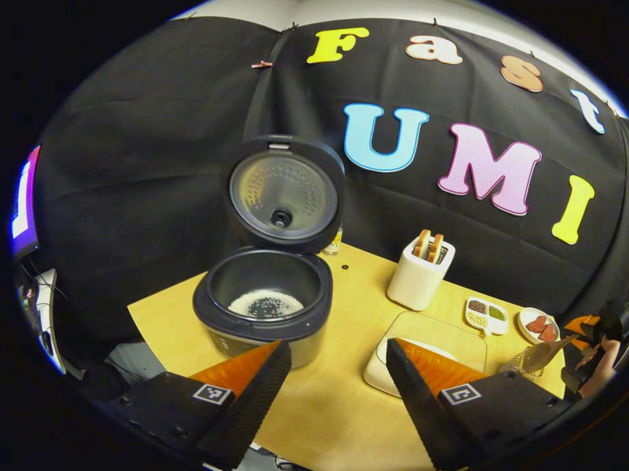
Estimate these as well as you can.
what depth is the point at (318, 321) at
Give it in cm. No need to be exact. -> 29
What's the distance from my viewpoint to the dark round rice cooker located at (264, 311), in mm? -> 408
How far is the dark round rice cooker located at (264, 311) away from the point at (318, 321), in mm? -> 163
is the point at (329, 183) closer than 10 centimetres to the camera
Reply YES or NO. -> NO
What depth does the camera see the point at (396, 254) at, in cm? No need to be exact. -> 81
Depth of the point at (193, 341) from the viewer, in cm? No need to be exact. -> 35
